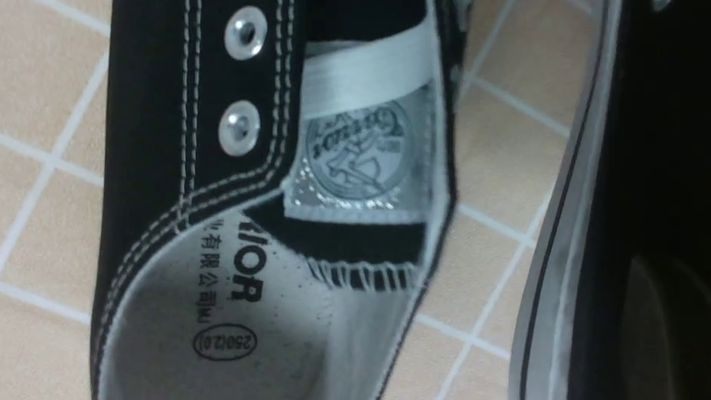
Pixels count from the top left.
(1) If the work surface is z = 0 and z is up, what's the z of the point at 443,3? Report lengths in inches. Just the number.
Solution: 3.1
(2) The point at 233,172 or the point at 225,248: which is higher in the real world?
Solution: point at 233,172
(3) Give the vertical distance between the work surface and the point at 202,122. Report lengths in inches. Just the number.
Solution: 2.9
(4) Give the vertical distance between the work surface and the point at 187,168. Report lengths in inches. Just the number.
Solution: 2.9
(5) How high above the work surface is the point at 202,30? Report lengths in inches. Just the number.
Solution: 2.6
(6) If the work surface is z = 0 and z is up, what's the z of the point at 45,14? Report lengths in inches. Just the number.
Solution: 0.0
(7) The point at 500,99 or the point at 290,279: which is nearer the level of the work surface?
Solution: point at 500,99
